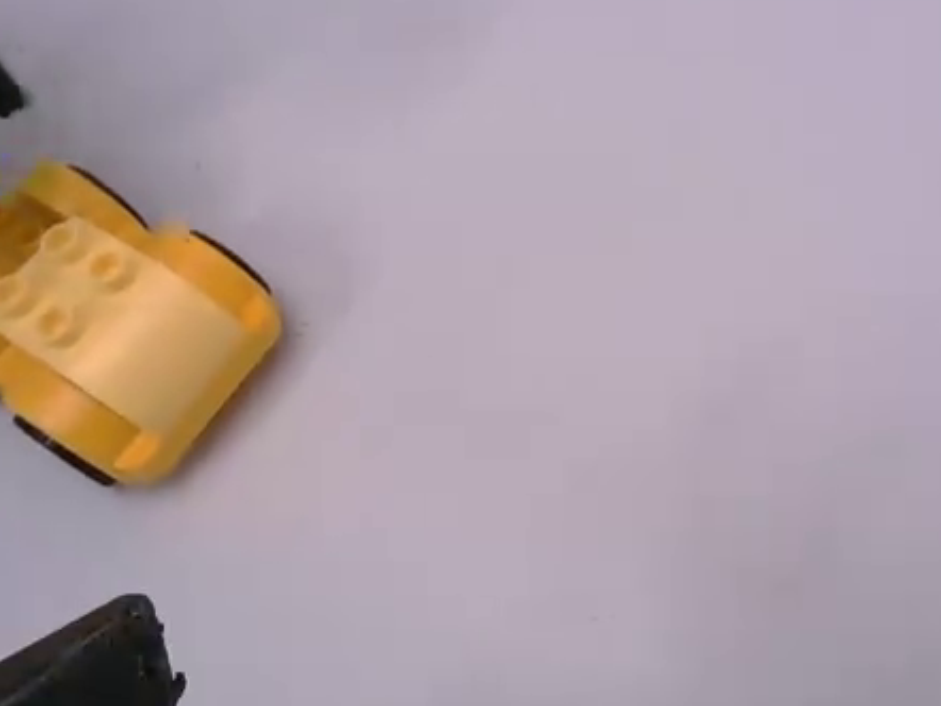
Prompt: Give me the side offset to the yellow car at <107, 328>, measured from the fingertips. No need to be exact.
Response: left by 10 centimetres

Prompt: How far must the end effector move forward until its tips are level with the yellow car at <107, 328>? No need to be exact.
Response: 9 centimetres

